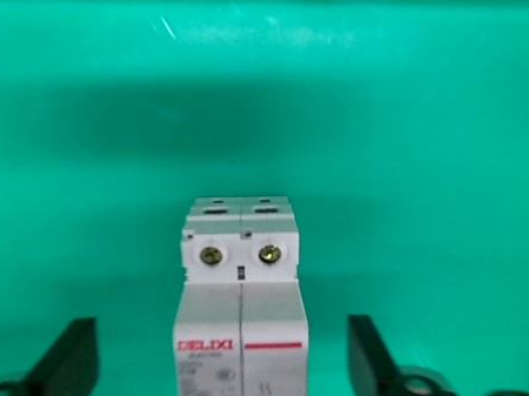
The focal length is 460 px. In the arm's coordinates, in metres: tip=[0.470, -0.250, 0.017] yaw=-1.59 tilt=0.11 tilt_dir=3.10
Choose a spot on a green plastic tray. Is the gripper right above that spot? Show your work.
Green plastic tray: at (437, 113)
Where the gripper would land: (221, 327)
Gap right in the image ≈ 0.081 m
Gap up in the image ≈ 0.074 m
Image right, in the arm's axes = (cos(yaw), sin(yaw)) = (cos(-1.59), sin(-1.59)) = (-0.019, -1.000)
Image up, in the arm's axes = (-sin(yaw), cos(yaw)) = (1.000, -0.019)
Move = gap right × image right + gap up × image up = 0.081 × (-0.019, -1.000) + 0.074 × (1.000, -0.019) = (0.072, -0.082) m
Goal = tip + move = (0.470, -0.250) + (0.072, -0.082) = (0.542, -0.332) m
Distance to move = √(0.072² + (-0.082)²) = 0.109 m
Lined up (within 0.02 m)? 0.109 ≥ 0.02, so no
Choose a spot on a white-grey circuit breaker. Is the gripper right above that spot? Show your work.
White-grey circuit breaker: at (241, 330)
Where the gripper would land: (221, 327)
Gap right in the image ≈ 0.008 m
Gap up in the image ≈ 0.023 m
Image right, in the arm's axes = (cos(yaw), sin(yaw)) = (cos(-1.59), sin(-1.59)) = (-0.019, -1.000)
Image up, in the arm's axes = (-sin(yaw), cos(yaw)) = (1.000, -0.019)
Move = gap right × image right + gap up × image up = 0.008 × (-0.019, -1.000) + 0.023 × (1.000, -0.019) = (0.023, -0.008) m
Goal = tip + move = (0.470, -0.250) + (0.023, -0.008) = (0.493, -0.258) m
Distance to move = √(0.023² + (-0.008)²) = 0.024 m
Lined up (within 0.02 m)? 0.024 ≥ 0.02, so no
